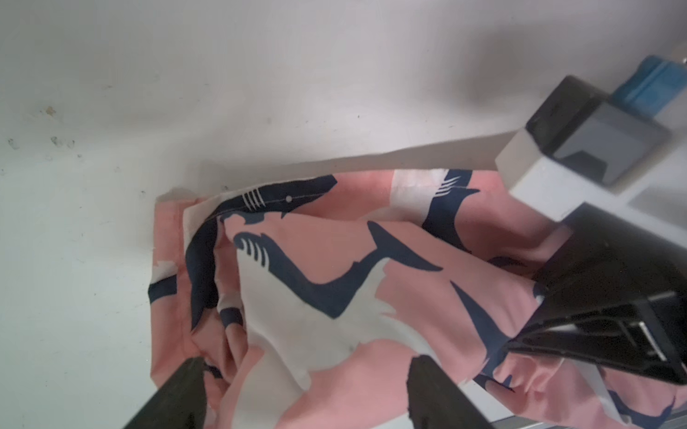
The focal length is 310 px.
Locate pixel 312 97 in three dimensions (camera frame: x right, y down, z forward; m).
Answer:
(-0.018, -0.062, 0.172)

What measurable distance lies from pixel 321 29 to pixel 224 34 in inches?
2.04

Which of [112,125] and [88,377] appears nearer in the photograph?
[112,125]

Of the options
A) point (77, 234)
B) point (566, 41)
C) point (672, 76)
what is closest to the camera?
point (672, 76)

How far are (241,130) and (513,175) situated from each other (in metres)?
0.136

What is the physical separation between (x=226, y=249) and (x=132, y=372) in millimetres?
125

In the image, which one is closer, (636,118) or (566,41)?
(636,118)

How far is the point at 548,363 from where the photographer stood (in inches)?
7.81

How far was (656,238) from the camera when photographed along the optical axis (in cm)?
14.0

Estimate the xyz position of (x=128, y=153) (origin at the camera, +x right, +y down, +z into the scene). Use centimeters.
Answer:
(-12.1, -3.2, 16.1)

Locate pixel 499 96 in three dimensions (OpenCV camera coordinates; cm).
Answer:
(9.3, -6.7, 19.4)

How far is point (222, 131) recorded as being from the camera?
16.8 cm

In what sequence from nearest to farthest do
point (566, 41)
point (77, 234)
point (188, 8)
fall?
point (188, 8) < point (77, 234) < point (566, 41)

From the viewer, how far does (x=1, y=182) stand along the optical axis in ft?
0.501

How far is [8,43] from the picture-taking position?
0.438ft

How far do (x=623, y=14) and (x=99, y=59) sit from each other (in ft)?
0.970

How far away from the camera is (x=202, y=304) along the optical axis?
164 millimetres

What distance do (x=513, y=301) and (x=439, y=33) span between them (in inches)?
5.52

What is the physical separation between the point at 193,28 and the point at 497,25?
0.551 feet

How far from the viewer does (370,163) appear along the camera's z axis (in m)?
0.191

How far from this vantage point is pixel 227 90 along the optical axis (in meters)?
0.161

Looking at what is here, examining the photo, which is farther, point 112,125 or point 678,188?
point 112,125

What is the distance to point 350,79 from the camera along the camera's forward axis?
17.3cm
